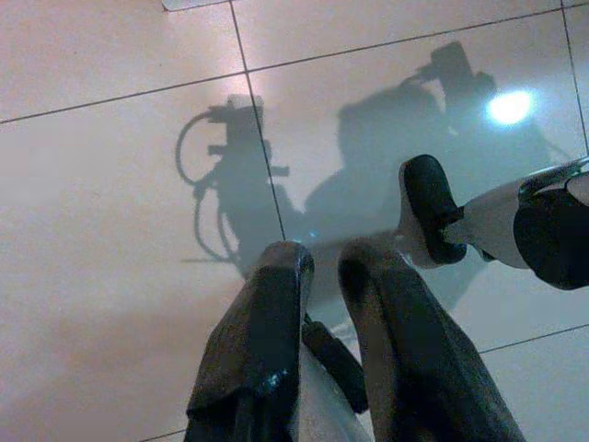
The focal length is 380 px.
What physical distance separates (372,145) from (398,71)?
0.130m

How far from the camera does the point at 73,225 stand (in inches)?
23.68

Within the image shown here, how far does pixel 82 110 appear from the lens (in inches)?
23.05

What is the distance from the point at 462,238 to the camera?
0.527 meters

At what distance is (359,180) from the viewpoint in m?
0.634

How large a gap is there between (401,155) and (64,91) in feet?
1.818

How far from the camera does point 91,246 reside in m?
0.610

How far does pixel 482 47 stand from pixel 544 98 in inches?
5.66

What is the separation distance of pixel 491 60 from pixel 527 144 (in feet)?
0.523

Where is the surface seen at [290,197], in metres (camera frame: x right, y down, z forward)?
(-0.016, -0.038, 0.627)

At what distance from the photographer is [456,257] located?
2.033 feet

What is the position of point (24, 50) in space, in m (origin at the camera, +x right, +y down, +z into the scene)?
(-0.427, -0.263, 0.572)

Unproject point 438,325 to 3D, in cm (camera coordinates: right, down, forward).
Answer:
(2.4, 1.8, 6.5)

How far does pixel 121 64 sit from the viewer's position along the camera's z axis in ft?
1.915

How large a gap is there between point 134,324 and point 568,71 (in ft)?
2.851

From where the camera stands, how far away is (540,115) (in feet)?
2.149

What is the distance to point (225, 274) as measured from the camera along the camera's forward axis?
0.639 m

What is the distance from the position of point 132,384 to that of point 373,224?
19.60 inches
